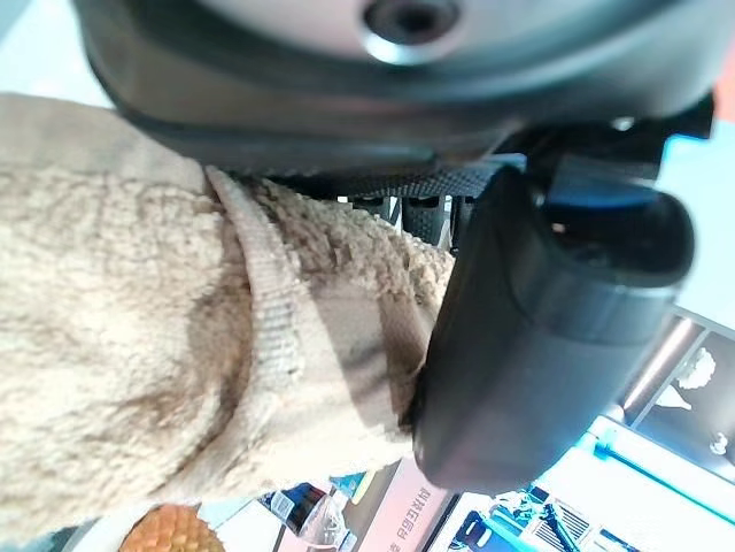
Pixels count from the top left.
### From the spot at (x=59, y=420), how far is the spot at (x=223, y=411) (m)? Just the number.
0.029

### What's the depth to the spot at (x=541, y=245) (m)? Just the number.
0.054

### Estimate depth: the spot at (x=218, y=171). In m, please. Just the number.
0.076

### In this picture, how far from the camera is the spot at (x=289, y=475) (m)? Just the number.
0.087

### Camera-to-spot at (x=450, y=345) range (m)? Just the number.
0.076

### Along the viewing direction, how far away is the spot at (x=32, y=406) (m)? Just the number.
0.062

